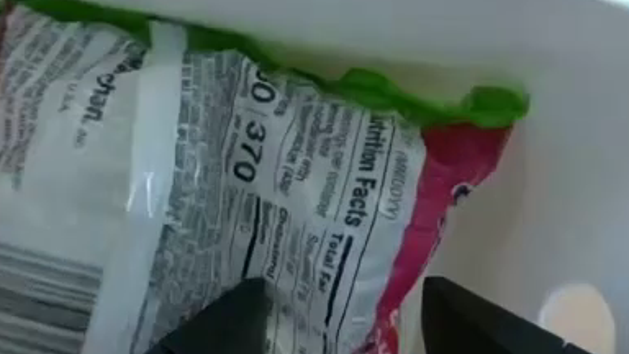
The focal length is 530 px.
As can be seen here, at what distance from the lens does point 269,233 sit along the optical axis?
0.101 metres

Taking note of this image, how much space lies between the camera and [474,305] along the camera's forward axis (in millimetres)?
89

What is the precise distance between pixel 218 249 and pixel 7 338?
4.0 centimetres

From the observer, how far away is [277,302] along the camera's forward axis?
0.330 ft

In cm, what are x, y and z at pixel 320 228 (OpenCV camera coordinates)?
(0.1, 1.0, 10.0)

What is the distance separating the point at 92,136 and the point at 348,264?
0.170 ft

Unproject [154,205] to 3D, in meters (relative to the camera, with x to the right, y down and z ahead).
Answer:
(-0.028, 0.005, 0.092)

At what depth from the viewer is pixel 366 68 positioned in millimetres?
112

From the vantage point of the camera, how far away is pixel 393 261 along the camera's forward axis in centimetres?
10.3

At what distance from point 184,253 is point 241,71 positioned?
37 mm

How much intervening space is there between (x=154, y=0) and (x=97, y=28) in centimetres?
1.2

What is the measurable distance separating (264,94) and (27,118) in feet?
0.142

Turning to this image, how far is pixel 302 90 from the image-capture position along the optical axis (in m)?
0.104

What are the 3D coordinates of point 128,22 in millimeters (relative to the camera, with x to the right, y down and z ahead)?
(-37, -30, 105)

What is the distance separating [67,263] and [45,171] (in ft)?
0.054

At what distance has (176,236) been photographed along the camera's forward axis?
0.308ft

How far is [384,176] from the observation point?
4.02 inches

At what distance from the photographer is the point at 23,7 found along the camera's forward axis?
101 millimetres
